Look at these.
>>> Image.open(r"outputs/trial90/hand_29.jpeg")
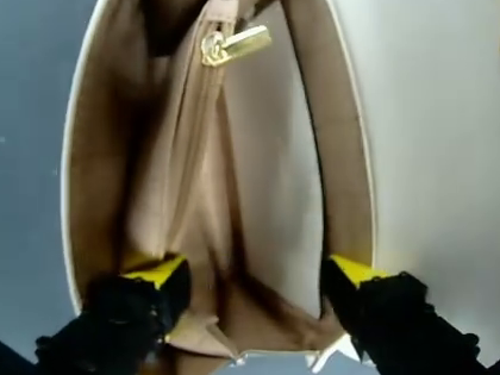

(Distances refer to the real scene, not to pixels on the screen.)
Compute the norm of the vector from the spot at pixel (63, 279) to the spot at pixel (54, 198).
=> About 64 millimetres.
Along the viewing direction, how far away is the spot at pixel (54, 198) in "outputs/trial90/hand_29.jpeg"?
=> About 142 millimetres.
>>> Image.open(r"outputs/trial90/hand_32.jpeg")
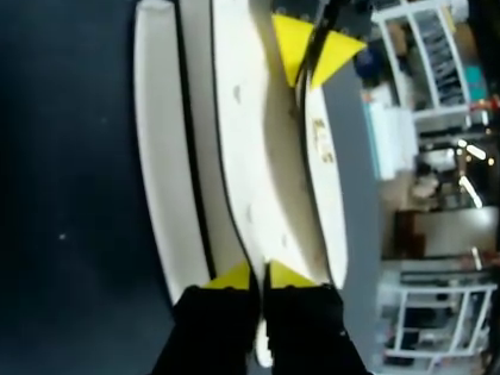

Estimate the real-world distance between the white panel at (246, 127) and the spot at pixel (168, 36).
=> About 83 millimetres.
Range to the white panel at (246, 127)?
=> About 103 millimetres.
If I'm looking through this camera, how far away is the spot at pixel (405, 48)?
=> About 1990 millimetres.
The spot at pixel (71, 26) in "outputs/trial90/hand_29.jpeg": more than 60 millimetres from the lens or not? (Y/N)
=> Y.
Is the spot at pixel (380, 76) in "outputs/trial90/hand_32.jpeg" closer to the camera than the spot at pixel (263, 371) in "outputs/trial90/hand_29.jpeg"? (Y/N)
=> N.
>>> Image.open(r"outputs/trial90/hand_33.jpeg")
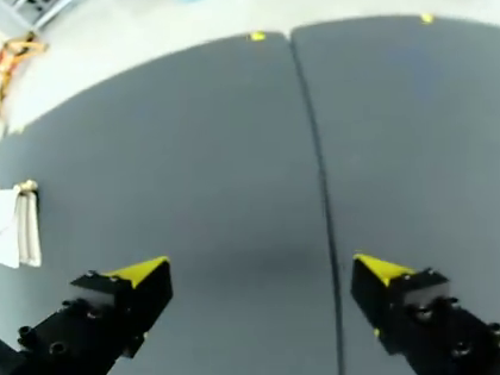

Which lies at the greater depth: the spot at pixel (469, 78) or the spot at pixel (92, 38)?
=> The spot at pixel (92, 38).
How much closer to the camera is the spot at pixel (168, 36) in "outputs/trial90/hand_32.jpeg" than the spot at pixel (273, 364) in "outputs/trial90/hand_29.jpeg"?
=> 116 millimetres.
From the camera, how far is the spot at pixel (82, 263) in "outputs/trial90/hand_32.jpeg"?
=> About 93 millimetres.
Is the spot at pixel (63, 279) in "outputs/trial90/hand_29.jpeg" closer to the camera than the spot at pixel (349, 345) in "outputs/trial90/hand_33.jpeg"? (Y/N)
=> Y.
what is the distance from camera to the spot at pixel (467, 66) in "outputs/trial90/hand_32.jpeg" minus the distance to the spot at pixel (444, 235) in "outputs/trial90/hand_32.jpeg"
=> About -1822 millimetres.
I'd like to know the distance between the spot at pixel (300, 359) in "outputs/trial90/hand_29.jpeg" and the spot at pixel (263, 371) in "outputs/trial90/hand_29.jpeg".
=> About 49 millimetres.
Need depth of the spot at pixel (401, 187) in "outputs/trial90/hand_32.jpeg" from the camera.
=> About 3900 millimetres.
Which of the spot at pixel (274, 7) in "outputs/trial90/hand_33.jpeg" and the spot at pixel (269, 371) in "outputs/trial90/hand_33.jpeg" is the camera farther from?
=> The spot at pixel (274, 7) in "outputs/trial90/hand_33.jpeg".
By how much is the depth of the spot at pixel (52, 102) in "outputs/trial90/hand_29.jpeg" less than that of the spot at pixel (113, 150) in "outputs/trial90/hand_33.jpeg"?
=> 187 millimetres.
